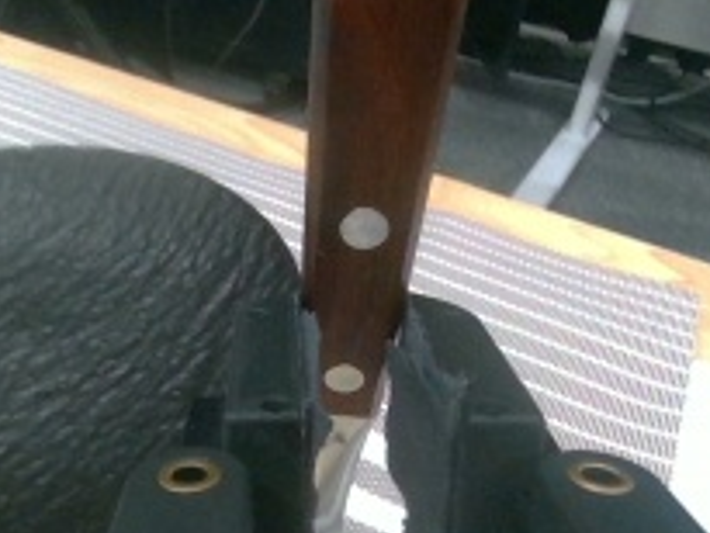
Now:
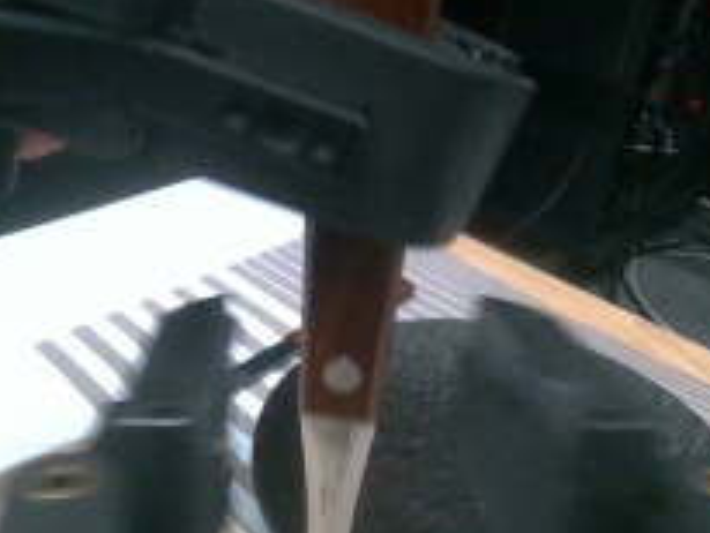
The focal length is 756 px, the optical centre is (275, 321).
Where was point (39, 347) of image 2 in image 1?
out of view
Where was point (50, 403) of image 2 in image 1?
out of view
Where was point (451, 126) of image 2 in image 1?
moved
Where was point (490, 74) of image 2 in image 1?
moved
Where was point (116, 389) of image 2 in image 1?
out of view
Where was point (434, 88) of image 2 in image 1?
out of view
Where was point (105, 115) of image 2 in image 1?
out of view
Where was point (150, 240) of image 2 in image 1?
out of view
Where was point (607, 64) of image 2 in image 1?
out of view
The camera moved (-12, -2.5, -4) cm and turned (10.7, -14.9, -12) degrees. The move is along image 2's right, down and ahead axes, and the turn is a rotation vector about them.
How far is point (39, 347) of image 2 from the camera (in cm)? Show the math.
Match in image 1: out of view, so can't triangulate
Depth ≈ 41.2 cm
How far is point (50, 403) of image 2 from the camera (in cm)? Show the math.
Match in image 1: out of view, so can't triangulate
Depth ≈ 37.4 cm
